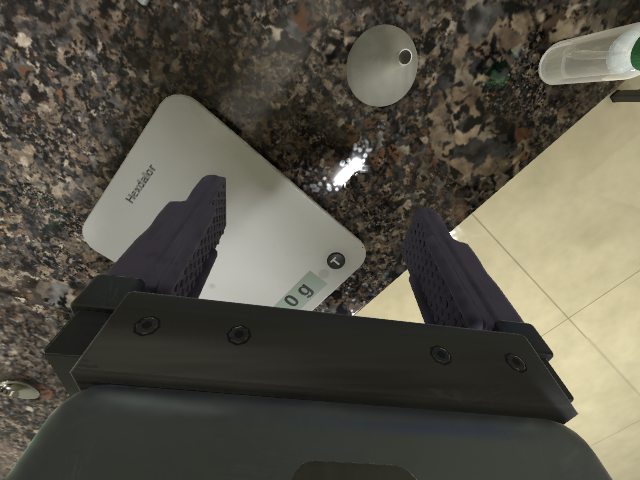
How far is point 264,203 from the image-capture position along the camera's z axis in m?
0.262

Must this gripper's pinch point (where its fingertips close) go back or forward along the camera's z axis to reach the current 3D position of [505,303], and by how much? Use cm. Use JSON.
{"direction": "back", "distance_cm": 5.6}

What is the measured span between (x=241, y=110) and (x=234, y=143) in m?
0.031

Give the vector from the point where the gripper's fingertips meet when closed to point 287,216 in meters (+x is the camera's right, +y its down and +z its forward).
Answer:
(-0.030, -0.009, 0.115)

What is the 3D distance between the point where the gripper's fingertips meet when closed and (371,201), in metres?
0.143

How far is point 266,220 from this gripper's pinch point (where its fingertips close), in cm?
12.5

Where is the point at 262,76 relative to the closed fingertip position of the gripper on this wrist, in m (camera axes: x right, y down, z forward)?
(-0.046, -0.118, 0.083)

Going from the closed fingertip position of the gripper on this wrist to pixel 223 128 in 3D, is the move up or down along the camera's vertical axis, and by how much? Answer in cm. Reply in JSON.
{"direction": "up", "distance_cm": 7.6}

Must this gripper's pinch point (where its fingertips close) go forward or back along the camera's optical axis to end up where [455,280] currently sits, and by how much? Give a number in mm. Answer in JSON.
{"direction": "back", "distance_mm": 48}

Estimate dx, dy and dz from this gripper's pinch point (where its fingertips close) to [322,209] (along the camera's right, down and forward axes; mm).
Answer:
(2, -15, 115)

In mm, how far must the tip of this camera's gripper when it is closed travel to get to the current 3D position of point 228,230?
145

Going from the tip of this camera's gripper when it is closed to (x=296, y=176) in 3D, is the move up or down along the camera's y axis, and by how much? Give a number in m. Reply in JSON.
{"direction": "up", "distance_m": 0.046}

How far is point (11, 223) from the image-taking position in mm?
277

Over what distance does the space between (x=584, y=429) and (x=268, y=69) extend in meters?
2.888

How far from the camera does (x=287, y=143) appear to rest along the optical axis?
0.848 ft

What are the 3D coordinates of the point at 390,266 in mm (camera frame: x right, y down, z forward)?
(75, 28, 316)

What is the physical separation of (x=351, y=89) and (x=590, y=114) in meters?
1.398

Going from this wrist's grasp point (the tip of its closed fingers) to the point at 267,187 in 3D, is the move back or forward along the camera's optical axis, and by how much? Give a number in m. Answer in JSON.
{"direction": "forward", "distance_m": 0.103}

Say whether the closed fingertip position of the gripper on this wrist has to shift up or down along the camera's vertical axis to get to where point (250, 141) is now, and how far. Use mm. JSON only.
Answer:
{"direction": "up", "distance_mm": 73}

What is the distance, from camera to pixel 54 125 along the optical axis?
0.800 feet
